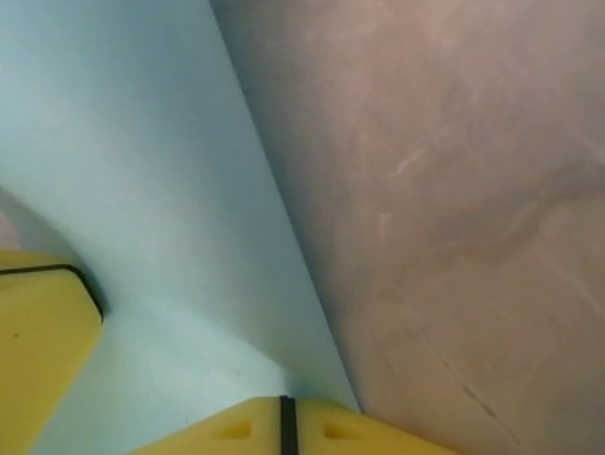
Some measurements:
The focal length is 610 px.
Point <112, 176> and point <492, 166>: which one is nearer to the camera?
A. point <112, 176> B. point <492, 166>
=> B.
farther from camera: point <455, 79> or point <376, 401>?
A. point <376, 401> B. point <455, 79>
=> A.
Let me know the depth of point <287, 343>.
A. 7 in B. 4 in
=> B.
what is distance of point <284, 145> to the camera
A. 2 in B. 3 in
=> B.
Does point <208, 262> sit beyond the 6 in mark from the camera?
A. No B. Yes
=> A.
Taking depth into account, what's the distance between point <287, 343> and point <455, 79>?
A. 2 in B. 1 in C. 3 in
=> A.
